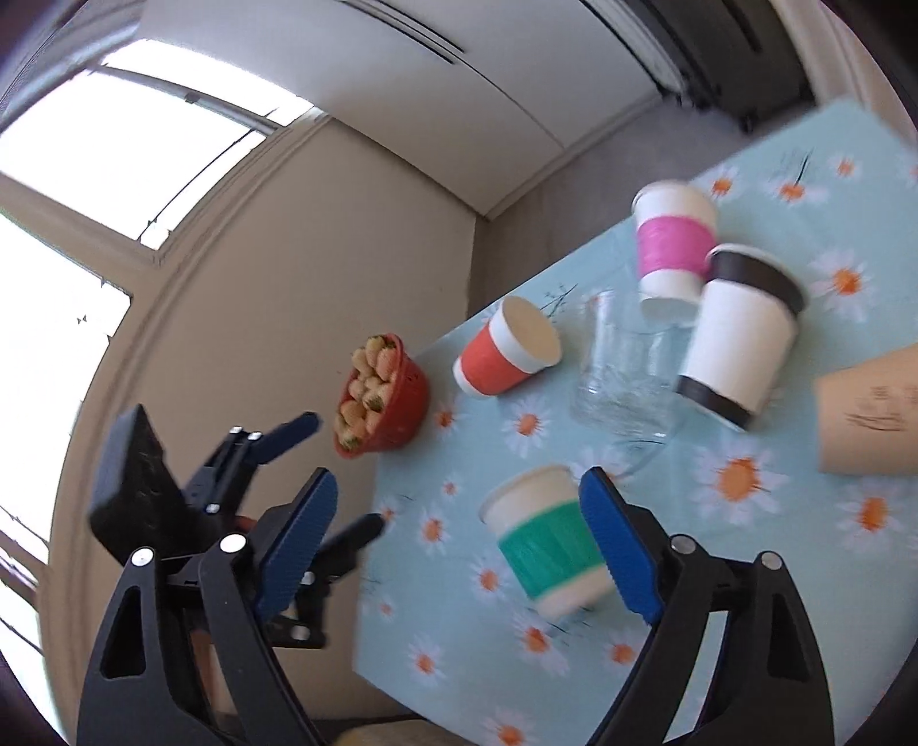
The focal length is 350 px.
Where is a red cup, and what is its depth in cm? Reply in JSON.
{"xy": [517, 343], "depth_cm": 29.4}
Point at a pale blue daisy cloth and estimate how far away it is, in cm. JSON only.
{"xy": [451, 638], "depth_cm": 28.0}
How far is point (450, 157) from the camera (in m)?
1.27
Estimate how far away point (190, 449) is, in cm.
54.8
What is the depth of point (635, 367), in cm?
19.8
